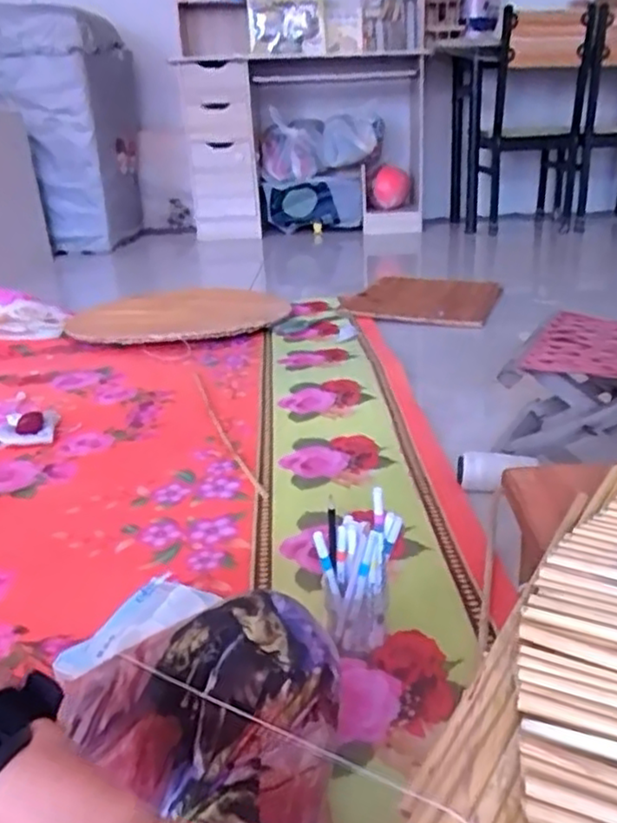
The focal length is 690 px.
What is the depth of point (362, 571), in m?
0.635
